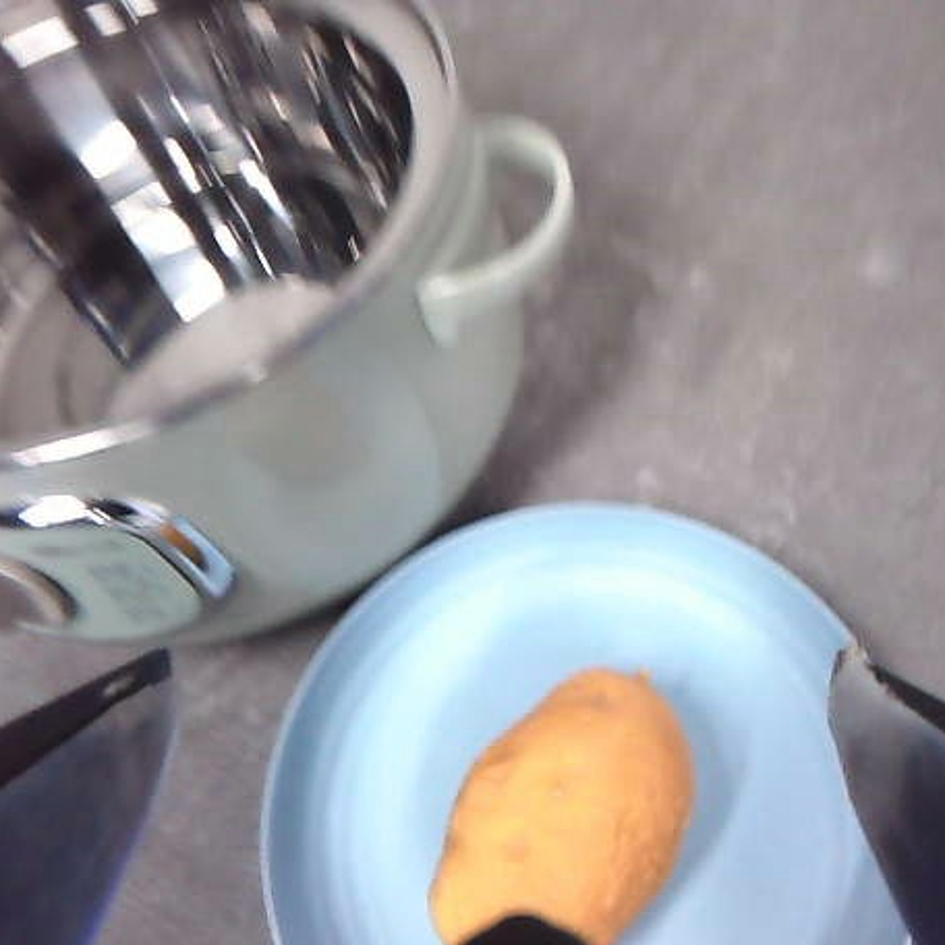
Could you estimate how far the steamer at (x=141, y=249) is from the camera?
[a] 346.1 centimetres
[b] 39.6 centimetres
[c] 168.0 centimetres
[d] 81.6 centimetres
[b]
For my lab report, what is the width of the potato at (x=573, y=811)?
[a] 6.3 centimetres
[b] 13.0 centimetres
[a]
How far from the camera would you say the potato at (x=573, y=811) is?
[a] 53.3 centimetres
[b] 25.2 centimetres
[b]
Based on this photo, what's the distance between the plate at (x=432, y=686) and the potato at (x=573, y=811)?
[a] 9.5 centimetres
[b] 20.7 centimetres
[a]
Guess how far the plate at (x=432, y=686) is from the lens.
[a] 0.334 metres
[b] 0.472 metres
[a]
